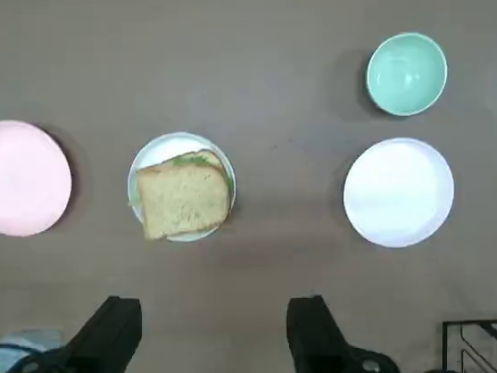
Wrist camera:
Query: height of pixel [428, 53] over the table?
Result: Approximately 1.9 centimeters.
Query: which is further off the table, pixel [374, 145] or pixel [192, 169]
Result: Pixel [192, 169].
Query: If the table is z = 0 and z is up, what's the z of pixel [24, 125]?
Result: Approximately 2.7 centimeters.
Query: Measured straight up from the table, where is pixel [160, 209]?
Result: Approximately 4.3 centimeters.
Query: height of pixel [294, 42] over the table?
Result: Approximately 0.0 centimeters.
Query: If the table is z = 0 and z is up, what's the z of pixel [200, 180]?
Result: Approximately 3.4 centimeters.
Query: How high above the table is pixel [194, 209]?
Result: Approximately 4.6 centimeters.
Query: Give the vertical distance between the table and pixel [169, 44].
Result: Approximately 0.0 centimeters.
